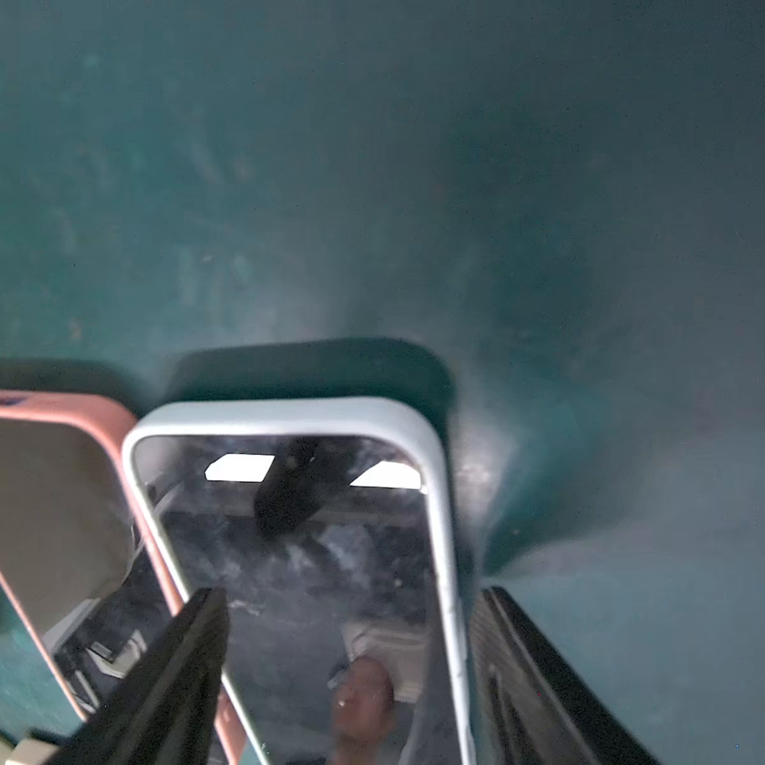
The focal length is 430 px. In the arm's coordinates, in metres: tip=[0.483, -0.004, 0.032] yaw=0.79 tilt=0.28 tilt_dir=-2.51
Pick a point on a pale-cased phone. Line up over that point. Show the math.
Pale-cased phone: at (296, 529)
Where the gripper would land: (349, 589)
Offset right in the image ≈ -0.012 m
Offset up in the image ≈ 0.015 m
Image right, in the arm's axes = (cos(yaw), sin(yaw)) = (cos(0.79), sin(0.79)) = (0.704, 0.710)
Image up, in the arm's axes = (-sin(yaw), cos(yaw)) = (-0.710, 0.704)
Move = offset right × image right + offset up × image up = -0.012 × (0.704, 0.710) + 0.015 × (-0.710, 0.704) = (-0.019, 0.002) m
Goal = tip + move = (0.483, -0.004) + (-0.019, 0.002) = (0.464, -0.002) m
Distance to move = √((-0.019)² + 0.002²) = 0.019 m
Already lined up (within 0.02 m)? 0.019 < 0.02, so yes
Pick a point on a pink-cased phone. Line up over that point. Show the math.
Pink-cased phone: at (32, 502)
Where the gripper would land: (349, 589)
Offset right in the image ≈ -0.095 m
Offset up in the image ≈ 0.001 m
Image right, in the arm's axes = (cos(yaw), sin(yaw)) = (cos(0.79), sin(0.79)) = (0.704, 0.710)
Image up, in the arm's axes = (-sin(yaw), cos(yaw)) = (-0.710, 0.704)
Move = offset right × image right + offset up × image up = -0.095 × (0.704, 0.710) + 0.001 × (-0.710, 0.704) = (-0.068, -0.067) m
Goal = tip + move = (0.483, -0.004) + (-0.068, -0.067) = (0.415, -0.071) m
Distance to move = √((-0.068)² + (-0.067)²) = 0.095 m
Already lined up (within 0.02 m)? 0.095 ≥ 0.02, so no
